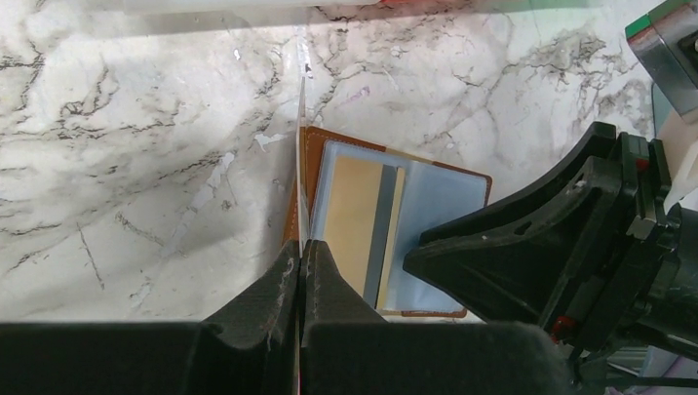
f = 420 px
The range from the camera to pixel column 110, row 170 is 180 mm.
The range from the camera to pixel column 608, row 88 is 384 mm.
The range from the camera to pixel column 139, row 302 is 193 mm.
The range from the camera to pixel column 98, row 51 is 173 mm.
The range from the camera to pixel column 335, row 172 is 229 mm.
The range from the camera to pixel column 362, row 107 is 247 mm.
